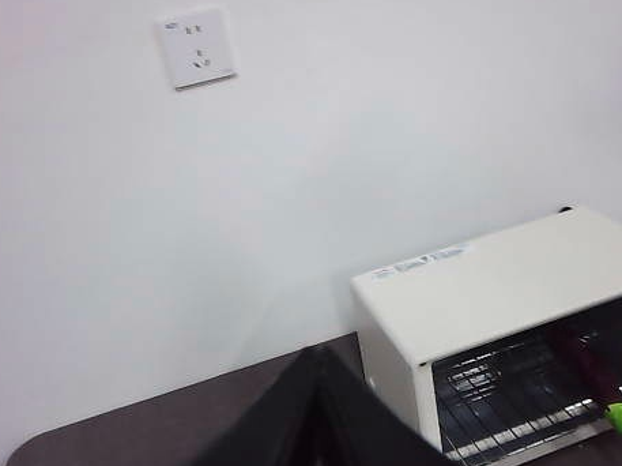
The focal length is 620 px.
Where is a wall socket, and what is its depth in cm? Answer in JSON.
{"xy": [195, 45], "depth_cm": 81.7}
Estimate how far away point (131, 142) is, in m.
0.842
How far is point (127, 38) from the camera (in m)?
0.792
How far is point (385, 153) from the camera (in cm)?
95.3
